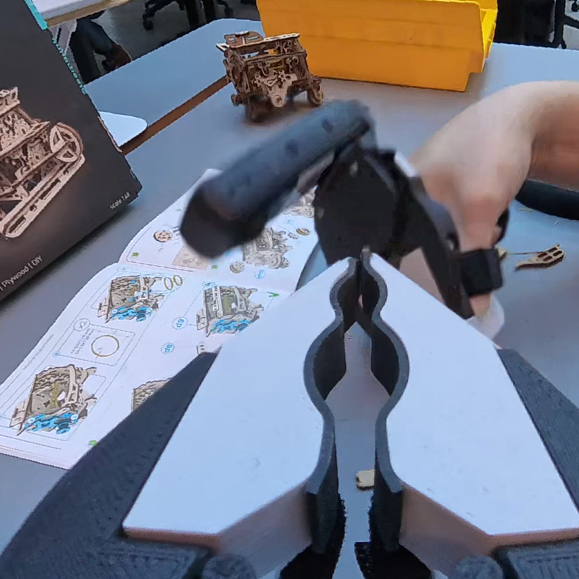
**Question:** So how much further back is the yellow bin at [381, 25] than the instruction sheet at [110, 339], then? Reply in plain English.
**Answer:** The yellow bin at [381, 25] sits 255 mm further back.

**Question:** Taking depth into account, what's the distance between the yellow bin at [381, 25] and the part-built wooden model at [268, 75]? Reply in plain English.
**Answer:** Best guess: 162 mm.

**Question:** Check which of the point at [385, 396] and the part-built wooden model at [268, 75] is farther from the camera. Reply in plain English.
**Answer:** Looks like the part-built wooden model at [268, 75].

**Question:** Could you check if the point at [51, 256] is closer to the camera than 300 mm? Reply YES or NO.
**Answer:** NO

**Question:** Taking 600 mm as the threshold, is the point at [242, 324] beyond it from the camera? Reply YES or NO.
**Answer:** NO

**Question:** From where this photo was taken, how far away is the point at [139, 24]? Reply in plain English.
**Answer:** I'd say 3906 mm.

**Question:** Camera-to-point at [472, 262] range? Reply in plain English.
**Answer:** That's 232 mm.

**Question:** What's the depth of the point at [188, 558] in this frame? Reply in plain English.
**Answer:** Depth: 64 mm.

